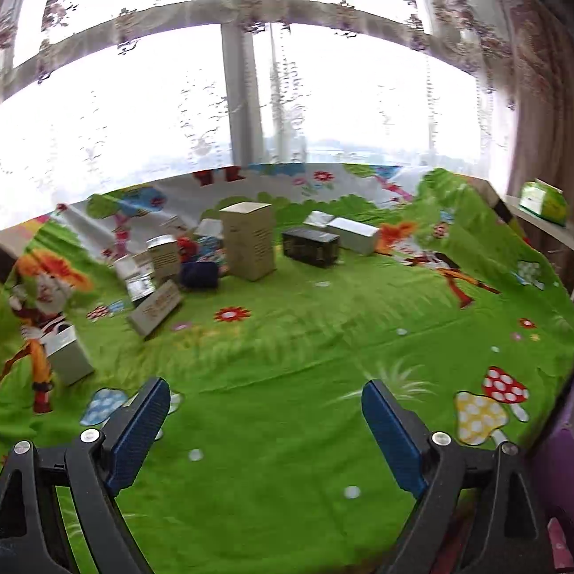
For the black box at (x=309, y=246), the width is 51 millimetres.
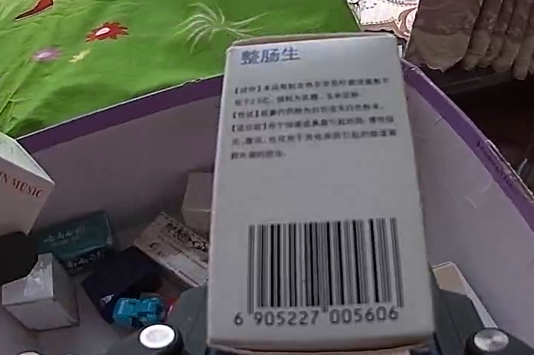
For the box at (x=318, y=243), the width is 38 millimetres.
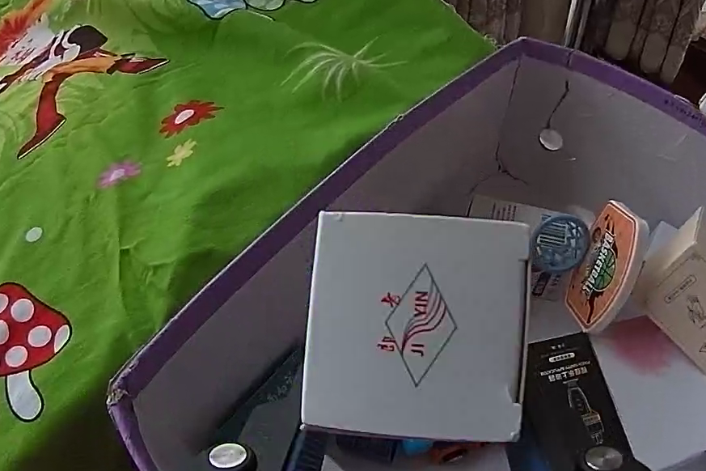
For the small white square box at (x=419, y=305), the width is 38 millimetres.
